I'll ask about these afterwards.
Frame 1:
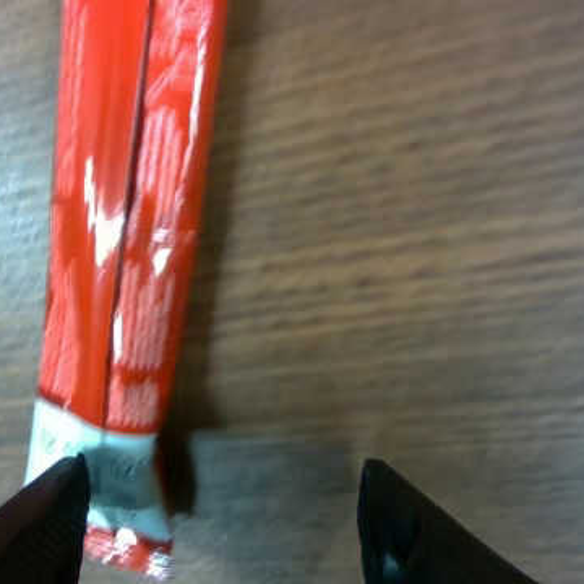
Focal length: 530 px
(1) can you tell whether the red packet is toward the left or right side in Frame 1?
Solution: left
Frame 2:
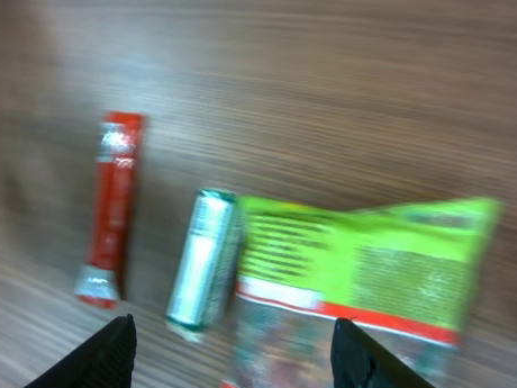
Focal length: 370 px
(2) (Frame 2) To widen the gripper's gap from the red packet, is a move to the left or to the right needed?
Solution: right
